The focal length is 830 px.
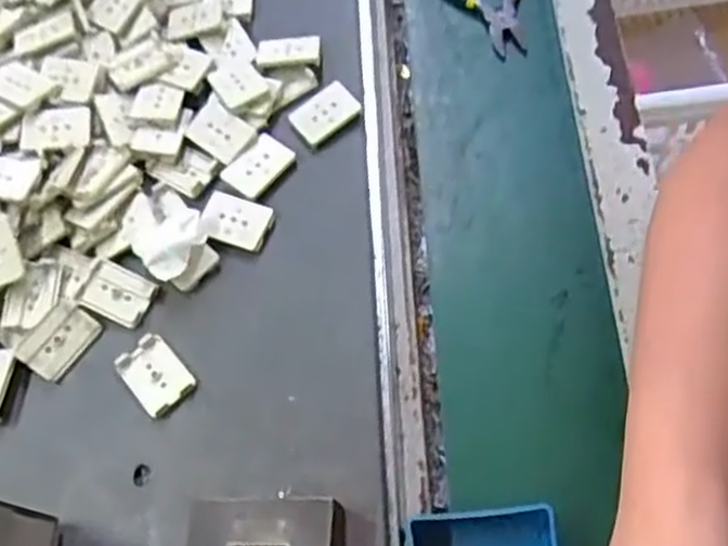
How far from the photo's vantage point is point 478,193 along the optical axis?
0.491m

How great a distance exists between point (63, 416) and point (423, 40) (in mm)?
317

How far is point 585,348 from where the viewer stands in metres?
0.443

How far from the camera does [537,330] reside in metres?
0.452

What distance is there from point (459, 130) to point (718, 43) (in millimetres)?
737

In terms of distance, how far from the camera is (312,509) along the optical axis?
0.377 meters

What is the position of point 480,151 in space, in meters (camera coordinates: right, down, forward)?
(0.072, -0.075, 0.499)

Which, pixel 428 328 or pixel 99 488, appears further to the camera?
pixel 428 328

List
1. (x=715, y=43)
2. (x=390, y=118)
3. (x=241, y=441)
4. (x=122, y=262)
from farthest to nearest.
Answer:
(x=715, y=43) → (x=390, y=118) → (x=122, y=262) → (x=241, y=441)

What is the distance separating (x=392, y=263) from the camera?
468mm

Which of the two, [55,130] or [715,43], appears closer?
[55,130]

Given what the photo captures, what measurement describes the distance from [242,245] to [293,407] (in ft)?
0.318

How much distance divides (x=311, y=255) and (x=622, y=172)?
0.189m

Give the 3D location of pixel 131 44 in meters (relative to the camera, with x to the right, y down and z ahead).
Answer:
(-0.139, -0.139, 0.515)

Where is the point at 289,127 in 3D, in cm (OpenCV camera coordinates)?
(-4.2, -8.5, 48.3)

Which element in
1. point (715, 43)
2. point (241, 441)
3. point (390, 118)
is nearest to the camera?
point (241, 441)

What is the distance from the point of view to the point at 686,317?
0.914 ft

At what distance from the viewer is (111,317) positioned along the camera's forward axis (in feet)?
1.498

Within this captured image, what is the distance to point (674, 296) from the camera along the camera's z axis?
28.8cm

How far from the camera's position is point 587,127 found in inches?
19.50

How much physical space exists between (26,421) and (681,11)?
936 mm

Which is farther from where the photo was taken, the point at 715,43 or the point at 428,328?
the point at 715,43

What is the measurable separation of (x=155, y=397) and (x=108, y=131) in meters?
0.162
